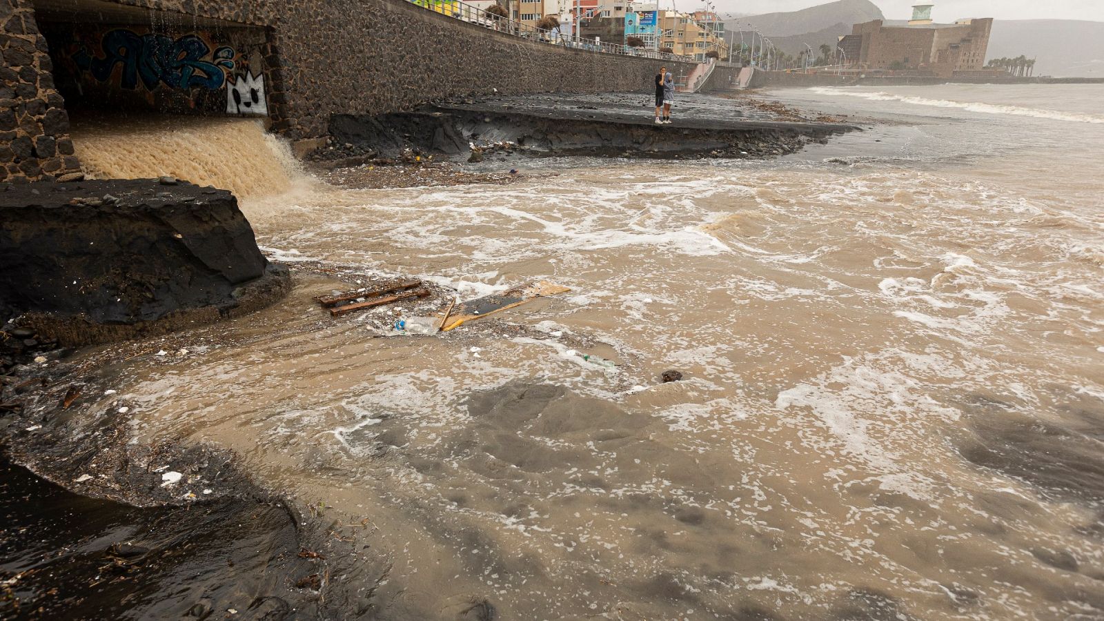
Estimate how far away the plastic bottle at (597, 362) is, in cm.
521.9
